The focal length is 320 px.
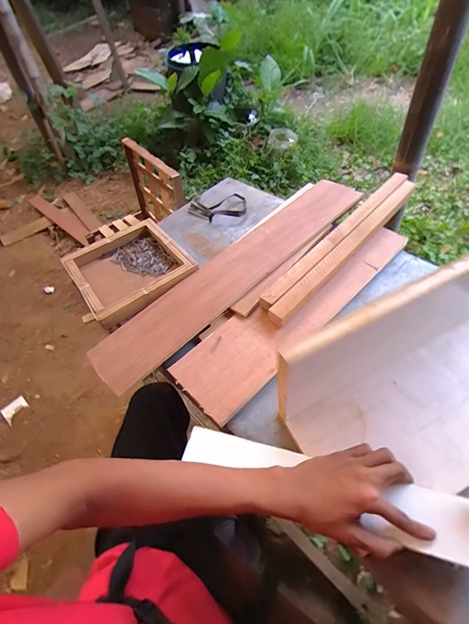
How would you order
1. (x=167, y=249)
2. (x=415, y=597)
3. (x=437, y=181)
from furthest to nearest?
(x=437, y=181)
(x=167, y=249)
(x=415, y=597)

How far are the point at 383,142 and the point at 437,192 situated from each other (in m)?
0.60

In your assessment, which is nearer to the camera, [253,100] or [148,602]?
[148,602]

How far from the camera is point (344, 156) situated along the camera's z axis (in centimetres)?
222.5

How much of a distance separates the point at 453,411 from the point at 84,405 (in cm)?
120.9

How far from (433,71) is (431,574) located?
115.9 cm

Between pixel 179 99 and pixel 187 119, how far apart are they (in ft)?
0.42

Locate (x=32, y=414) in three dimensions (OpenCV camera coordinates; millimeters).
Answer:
(-768, 391, 1243)

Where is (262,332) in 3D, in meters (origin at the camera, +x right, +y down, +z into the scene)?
(0.050, 0.036, 0.580)

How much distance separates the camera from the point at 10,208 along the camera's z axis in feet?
7.43

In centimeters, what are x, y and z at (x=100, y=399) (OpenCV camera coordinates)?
(-51.5, 33.6, 125.5)

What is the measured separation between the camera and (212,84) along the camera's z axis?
188.0 cm

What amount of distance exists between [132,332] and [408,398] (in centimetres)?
47.7

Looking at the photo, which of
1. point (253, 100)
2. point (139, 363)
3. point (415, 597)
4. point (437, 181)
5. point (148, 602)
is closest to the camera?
point (415, 597)

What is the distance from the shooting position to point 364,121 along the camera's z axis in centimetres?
224.9

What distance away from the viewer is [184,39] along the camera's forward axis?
7.093 feet

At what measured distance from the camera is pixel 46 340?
1.49 meters

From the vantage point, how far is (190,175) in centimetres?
223.6

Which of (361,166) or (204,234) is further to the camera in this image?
(361,166)

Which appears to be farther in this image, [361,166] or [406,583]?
[361,166]

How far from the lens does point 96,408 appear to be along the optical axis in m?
1.23

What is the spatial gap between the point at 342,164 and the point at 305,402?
7.065 ft

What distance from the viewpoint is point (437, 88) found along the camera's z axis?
926mm
